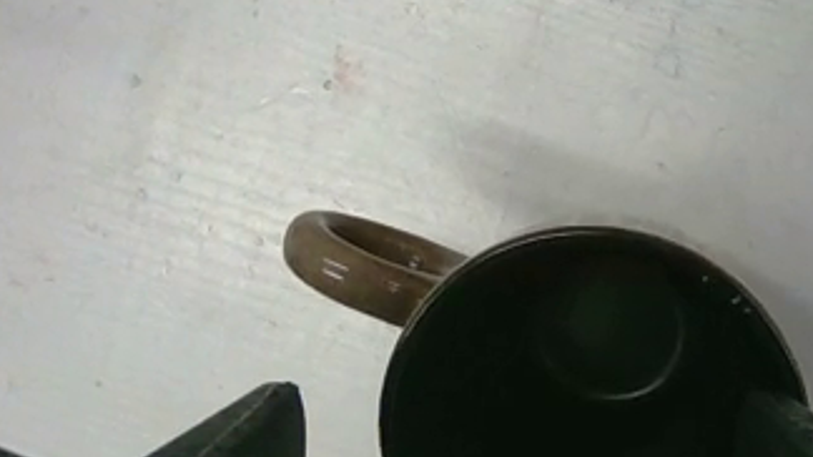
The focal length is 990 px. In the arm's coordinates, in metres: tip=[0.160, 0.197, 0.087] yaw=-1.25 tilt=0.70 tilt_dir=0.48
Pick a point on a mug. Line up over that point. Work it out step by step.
Mug: at (575, 367)
Where the gripper would land: (571, 306)
Error right in the picture ≈ 0.002 m
Error up in the picture ≈ -0.014 m
Picture right, in the arm's axes = (cos(yaw), sin(yaw)) = (cos(-1.25), sin(-1.25)) = (0.315, -0.949)
Picture up, in the arm's axes = (-sin(yaw), cos(yaw)) = (0.949, 0.315)
Move = error right × picture right + error up × picture up = 0.002 × (0.315, -0.949) + (-0.014) × (0.949, 0.315) = (-0.013, -0.006) m
New position = tip + move = (0.160, 0.197) + (-0.013, -0.006) = (0.147, 0.191) m
Length of the move = √((-0.013)² + (-0.006)²) = 0.014 m
Lined up already (within 0.02 m)? 0.014 < 0.02, so yes
